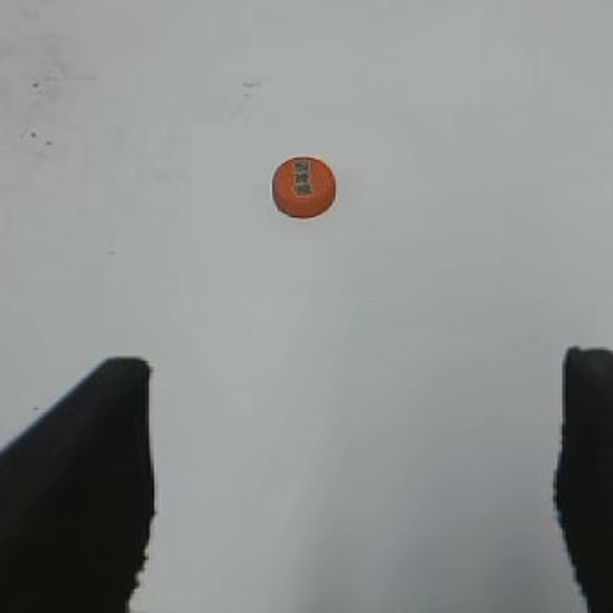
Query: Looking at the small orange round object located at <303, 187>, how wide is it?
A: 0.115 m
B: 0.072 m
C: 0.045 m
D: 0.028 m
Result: D
